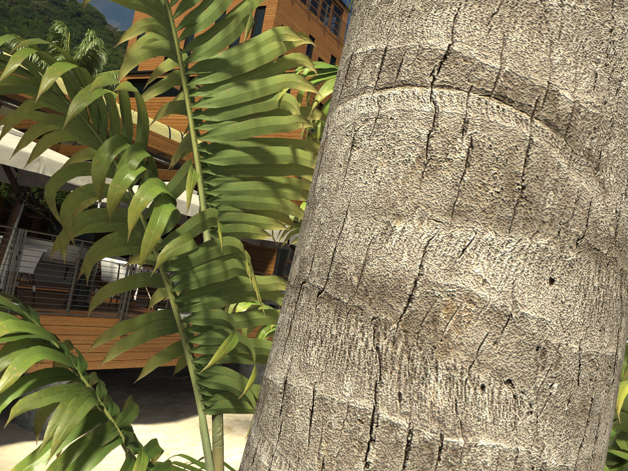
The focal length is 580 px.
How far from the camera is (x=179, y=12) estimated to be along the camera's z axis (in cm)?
197

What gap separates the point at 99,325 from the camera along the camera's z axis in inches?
310

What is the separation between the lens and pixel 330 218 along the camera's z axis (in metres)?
0.63

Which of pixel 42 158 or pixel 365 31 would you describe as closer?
pixel 365 31

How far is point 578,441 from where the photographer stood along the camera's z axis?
1.80 ft

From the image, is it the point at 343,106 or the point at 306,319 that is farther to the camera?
the point at 343,106

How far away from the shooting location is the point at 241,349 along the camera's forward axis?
203 centimetres

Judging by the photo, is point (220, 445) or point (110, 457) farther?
point (110, 457)

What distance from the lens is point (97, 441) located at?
1.88 metres

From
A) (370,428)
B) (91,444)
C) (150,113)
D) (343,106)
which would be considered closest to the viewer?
(370,428)

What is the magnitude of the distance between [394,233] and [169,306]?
11.6 metres

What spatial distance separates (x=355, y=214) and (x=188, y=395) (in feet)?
39.3

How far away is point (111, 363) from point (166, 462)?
20.5ft

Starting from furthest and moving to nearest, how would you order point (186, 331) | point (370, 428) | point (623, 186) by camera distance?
point (186, 331), point (623, 186), point (370, 428)

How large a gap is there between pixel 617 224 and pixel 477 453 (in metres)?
0.26

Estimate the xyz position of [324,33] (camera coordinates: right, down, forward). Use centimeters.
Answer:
(58, -1123, 3206)

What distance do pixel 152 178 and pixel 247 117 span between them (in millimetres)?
542

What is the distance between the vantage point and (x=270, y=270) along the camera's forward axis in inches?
632

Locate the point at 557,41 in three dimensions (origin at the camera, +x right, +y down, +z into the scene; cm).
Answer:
(24, -19, 57)

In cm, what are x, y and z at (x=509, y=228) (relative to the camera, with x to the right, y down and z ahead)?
(18, -1, 54)

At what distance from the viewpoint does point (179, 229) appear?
6.35ft

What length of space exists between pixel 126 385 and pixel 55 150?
6.50 m

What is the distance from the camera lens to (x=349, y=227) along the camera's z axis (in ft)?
1.97
